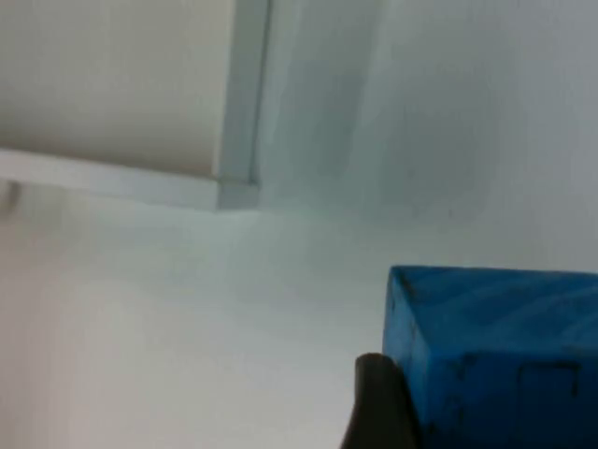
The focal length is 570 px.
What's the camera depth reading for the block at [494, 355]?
3.3 inches

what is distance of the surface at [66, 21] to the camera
11.7 inches

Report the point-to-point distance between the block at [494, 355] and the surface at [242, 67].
9.2 inches

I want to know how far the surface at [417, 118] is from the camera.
10.8 inches

